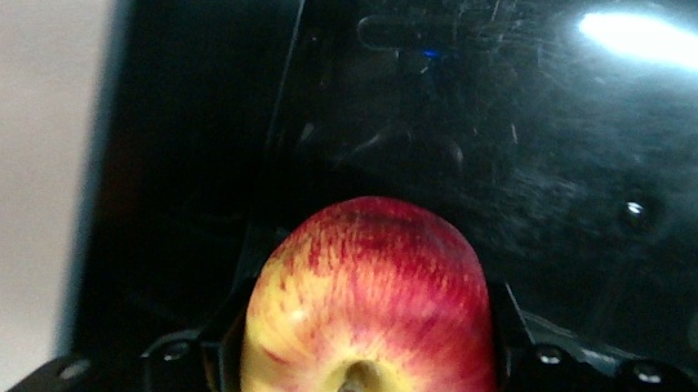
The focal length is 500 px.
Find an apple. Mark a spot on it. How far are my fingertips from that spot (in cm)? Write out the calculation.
Where the fingertips would meet: pixel (374, 319), depth ~ 16.4 cm
Apple: pixel (368, 337), depth ~ 12.0 cm
Ahead = object depth - fingertip depth = 12.0 - 16.4 = -4.4 cm
Right of the fingertips ~ 0.1 cm
Down from the fingertips ~ -1.3 cm
Distance = sqrt(ahead**2 + right**2 + down**2) = sqrt((-4.4)**2 + 0.1**2 + (-1.3)**2) = 4.6 cm
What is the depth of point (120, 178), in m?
0.13
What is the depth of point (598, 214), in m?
0.20
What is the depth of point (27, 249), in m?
0.22
